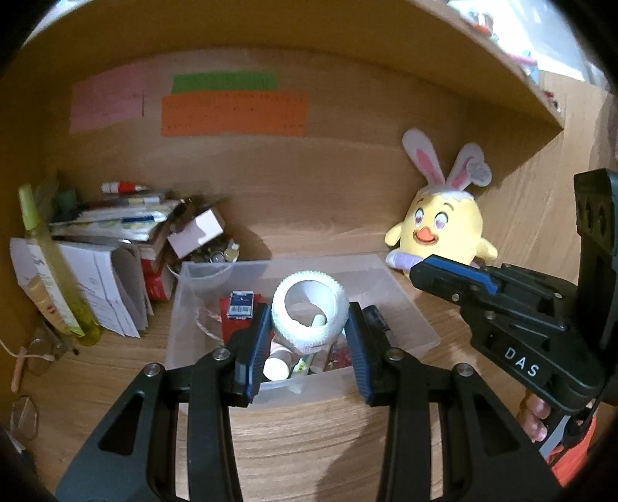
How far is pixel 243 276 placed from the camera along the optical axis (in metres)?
0.286

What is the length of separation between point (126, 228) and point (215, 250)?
0.443ft

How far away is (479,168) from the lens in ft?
1.037

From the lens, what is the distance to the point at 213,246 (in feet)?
1.048

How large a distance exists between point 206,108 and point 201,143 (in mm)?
51

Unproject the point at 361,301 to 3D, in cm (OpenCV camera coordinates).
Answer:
(8.3, 7.9, 35.2)

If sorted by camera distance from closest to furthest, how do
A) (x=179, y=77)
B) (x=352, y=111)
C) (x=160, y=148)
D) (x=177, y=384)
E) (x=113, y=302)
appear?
(x=177, y=384)
(x=113, y=302)
(x=179, y=77)
(x=160, y=148)
(x=352, y=111)

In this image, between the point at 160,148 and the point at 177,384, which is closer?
the point at 177,384

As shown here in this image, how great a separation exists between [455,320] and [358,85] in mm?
403

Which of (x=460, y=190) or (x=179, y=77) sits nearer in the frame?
(x=179, y=77)

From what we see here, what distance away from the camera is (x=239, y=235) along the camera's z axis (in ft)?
1.237

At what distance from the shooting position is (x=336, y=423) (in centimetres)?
19.1

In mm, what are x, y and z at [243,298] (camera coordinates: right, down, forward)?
(-76, 59, 272)

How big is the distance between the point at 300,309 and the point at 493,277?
25.0cm

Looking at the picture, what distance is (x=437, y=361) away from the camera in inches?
10.22

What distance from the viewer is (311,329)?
103mm

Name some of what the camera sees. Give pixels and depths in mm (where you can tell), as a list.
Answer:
- clear plastic bin [402, 294]
- small blue packet [241, 304]: 259 mm
- wooden desk [301, 436]: 176 mm
- yellow-green bottle [50, 263]
- white capped tube [276, 367]: 163 mm

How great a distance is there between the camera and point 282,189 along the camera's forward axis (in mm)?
355
